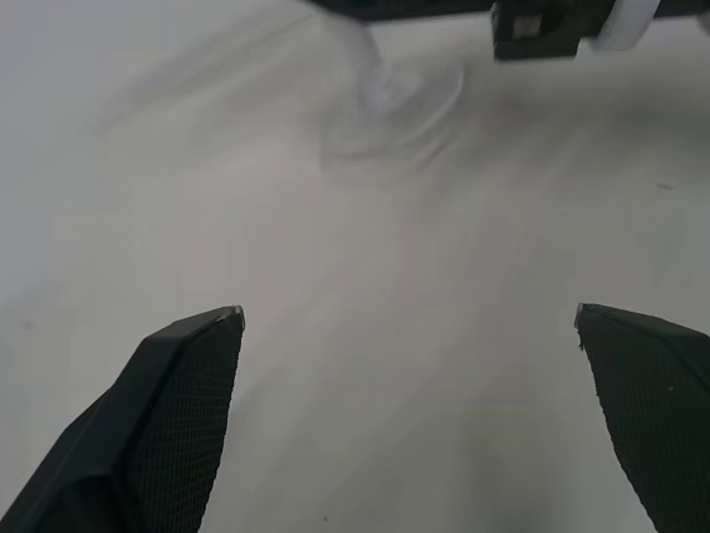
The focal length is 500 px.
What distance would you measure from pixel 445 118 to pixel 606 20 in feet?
0.361

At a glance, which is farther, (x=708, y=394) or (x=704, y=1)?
(x=704, y=1)

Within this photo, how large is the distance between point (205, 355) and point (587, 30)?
0.167m

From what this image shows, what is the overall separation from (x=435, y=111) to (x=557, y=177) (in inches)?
3.08

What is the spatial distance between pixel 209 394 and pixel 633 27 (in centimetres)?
17.5

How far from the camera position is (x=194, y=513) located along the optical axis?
0.242 ft

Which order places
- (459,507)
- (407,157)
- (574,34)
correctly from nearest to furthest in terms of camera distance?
(459,507), (574,34), (407,157)

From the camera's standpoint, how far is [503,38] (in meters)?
0.176

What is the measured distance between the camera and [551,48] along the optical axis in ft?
0.583

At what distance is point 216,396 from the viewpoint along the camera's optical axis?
0.086m

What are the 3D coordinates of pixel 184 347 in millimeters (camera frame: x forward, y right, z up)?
(75, -26, -12)

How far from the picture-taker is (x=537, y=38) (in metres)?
0.174

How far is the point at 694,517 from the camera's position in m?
0.065

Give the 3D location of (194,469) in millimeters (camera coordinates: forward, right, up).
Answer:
(74, -24, -31)

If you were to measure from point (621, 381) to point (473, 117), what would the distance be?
0.209 metres

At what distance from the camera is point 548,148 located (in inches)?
9.72

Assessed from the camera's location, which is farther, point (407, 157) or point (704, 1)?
point (407, 157)

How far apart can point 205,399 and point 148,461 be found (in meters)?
0.019

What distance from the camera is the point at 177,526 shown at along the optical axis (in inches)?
2.69

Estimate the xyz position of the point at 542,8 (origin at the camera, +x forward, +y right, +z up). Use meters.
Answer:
(0.163, 0.062, 0.086)

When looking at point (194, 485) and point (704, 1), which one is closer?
point (194, 485)

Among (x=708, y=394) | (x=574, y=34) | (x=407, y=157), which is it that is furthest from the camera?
(x=407, y=157)

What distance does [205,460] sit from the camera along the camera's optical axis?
0.079 m
